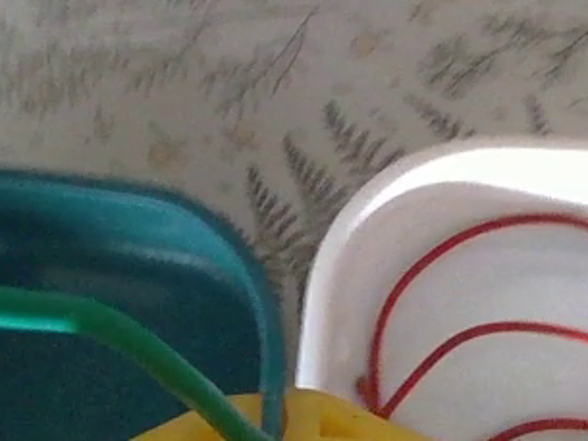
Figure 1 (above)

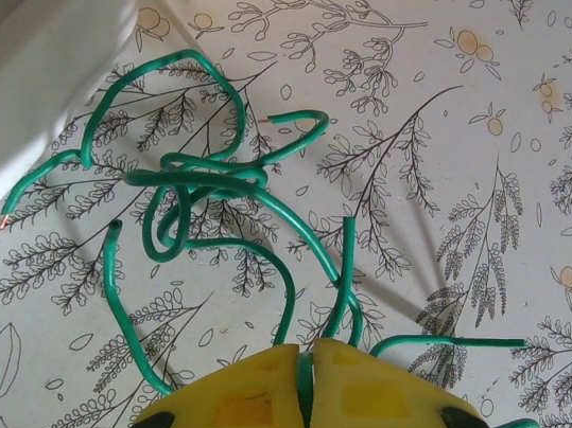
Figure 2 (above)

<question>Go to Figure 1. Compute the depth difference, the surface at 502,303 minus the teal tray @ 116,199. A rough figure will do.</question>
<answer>~4 cm</answer>
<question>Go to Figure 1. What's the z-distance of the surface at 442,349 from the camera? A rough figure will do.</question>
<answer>~24 cm</answer>
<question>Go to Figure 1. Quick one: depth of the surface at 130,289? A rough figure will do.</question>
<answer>~28 cm</answer>
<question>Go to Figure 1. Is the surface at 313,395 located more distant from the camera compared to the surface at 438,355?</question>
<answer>No</answer>
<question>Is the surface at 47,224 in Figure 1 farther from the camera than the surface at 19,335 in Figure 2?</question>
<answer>Yes</answer>
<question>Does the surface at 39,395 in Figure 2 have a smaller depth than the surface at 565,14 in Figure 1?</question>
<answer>Yes</answer>
